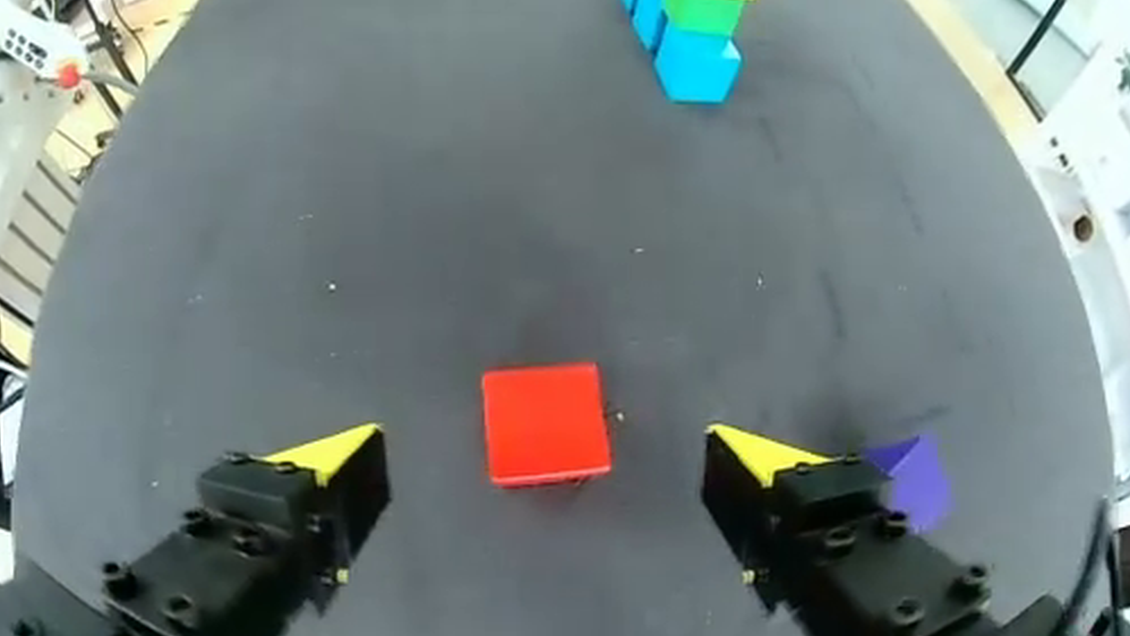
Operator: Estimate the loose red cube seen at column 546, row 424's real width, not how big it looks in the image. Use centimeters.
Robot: I'd say 3.1 centimeters.
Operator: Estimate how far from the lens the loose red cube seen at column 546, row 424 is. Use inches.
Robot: It's 4.6 inches away.
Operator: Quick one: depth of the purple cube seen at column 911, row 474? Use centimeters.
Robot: About 11.3 centimeters.
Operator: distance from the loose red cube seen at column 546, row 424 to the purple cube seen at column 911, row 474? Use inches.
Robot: Roughly 4.7 inches in a straight line.
